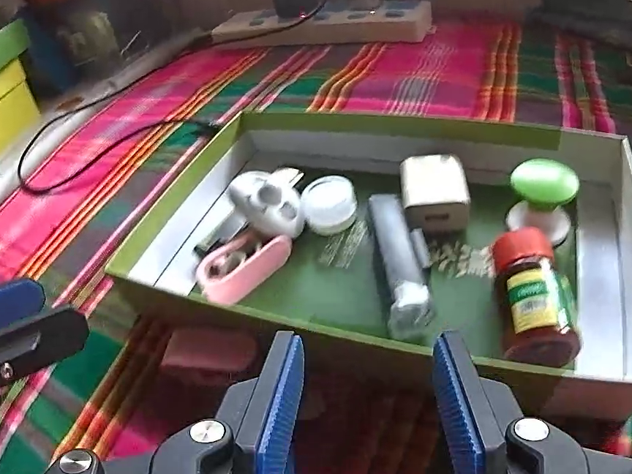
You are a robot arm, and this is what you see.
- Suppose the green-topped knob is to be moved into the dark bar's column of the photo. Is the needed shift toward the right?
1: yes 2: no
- 2
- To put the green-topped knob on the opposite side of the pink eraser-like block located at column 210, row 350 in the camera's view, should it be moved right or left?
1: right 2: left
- 2
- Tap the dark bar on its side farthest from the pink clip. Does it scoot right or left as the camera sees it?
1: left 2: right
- 1
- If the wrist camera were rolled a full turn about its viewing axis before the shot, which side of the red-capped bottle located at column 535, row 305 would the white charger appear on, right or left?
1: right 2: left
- 2
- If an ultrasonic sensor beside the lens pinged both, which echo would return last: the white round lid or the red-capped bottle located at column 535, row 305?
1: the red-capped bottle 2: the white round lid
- 2
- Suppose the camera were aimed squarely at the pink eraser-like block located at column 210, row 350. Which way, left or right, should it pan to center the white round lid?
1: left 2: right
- 2
